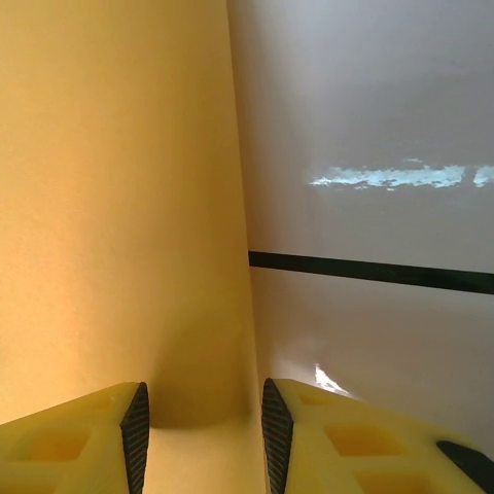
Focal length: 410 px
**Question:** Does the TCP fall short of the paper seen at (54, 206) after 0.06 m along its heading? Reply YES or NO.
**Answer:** NO

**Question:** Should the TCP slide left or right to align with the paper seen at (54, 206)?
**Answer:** The paper seen at (54, 206)? left.

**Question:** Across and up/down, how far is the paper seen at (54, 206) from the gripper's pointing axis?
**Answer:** It's 0.044 m left and 0.032 m up.

